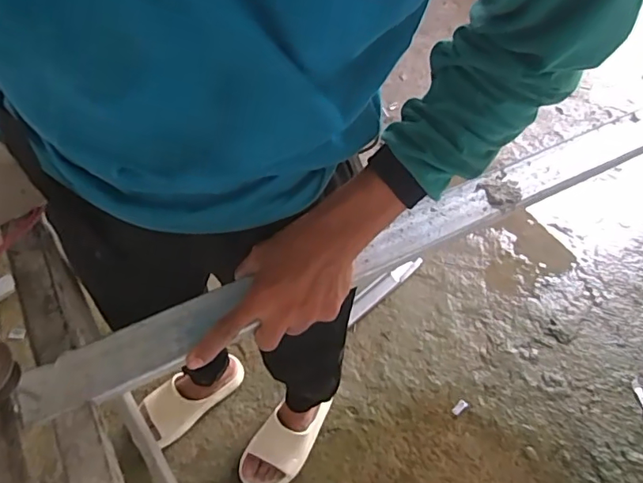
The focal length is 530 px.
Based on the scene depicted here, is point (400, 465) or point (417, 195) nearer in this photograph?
point (417, 195)

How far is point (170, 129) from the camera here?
1.136ft

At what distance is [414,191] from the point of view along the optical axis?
428mm

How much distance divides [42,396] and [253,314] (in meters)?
0.169

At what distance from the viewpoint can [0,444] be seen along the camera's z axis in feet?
1.318

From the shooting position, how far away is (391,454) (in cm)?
113.3

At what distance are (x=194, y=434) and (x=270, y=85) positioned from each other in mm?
1028

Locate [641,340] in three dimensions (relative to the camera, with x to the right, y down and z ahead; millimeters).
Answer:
(784, 242, 1239)

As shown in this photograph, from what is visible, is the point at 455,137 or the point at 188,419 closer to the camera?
the point at 455,137

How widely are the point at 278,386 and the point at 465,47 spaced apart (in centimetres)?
98.3

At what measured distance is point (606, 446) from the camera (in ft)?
3.607

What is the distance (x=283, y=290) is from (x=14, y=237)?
263 millimetres

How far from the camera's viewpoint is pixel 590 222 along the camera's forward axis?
57.42 inches

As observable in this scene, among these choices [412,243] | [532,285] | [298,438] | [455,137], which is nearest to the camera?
[455,137]

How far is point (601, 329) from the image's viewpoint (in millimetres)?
1276

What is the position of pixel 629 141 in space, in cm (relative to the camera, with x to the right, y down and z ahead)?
(33.7, -10.9, 55.2)

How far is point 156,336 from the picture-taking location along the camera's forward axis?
1.470 ft

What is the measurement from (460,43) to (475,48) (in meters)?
0.020

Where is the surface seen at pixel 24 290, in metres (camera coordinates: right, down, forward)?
(-0.255, 0.043, 0.471)

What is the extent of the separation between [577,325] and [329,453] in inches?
27.29

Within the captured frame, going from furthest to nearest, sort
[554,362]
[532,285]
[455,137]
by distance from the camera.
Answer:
[532,285], [554,362], [455,137]

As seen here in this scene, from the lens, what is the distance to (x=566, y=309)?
1.316m

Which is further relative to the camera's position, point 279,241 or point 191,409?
point 191,409
